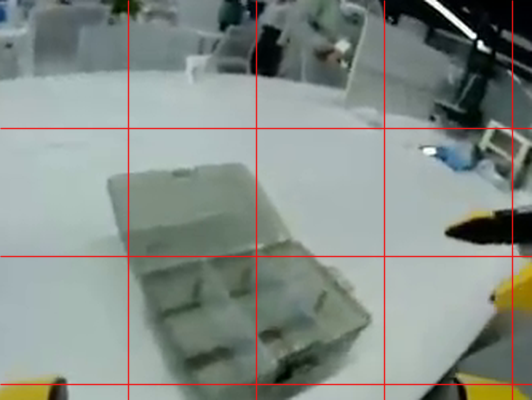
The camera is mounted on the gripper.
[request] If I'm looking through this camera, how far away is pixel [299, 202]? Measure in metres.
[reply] 0.515
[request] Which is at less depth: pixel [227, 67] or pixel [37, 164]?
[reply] pixel [37, 164]
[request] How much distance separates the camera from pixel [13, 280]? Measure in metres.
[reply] 0.257
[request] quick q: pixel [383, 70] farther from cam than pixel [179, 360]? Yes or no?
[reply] yes
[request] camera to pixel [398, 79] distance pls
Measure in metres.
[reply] 1.313
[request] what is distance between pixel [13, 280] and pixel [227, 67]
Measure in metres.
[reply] 2.970
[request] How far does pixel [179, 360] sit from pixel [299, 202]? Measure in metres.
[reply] 0.321
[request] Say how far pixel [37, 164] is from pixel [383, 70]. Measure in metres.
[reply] 1.235
